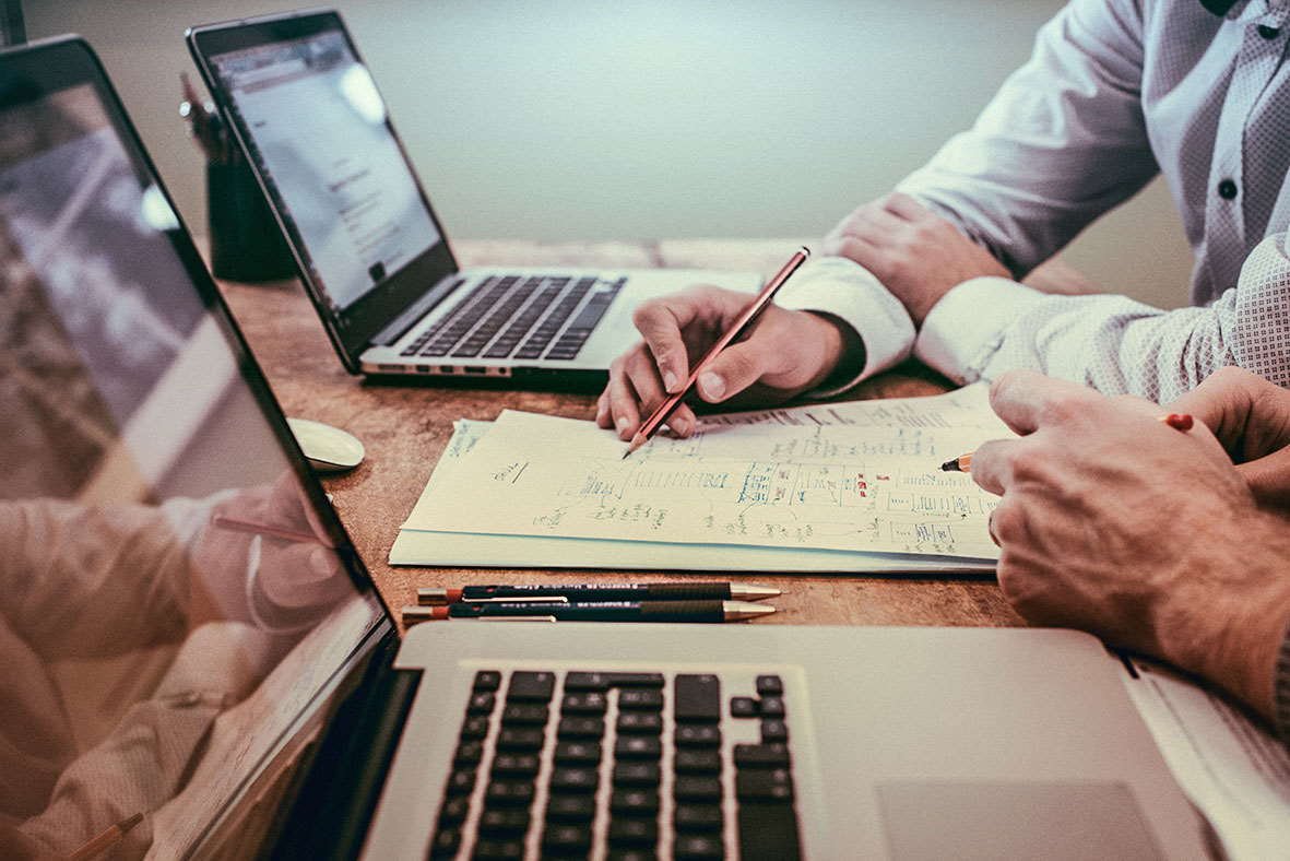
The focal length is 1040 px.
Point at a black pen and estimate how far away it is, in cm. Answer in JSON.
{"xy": [591, 611], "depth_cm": 40.6}
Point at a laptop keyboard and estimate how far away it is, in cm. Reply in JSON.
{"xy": [519, 319], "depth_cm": 68.6}
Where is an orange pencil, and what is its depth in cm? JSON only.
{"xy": [1166, 419], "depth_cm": 41.3}
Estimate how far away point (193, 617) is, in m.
0.338
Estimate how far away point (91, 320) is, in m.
0.324
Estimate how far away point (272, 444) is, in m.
0.379
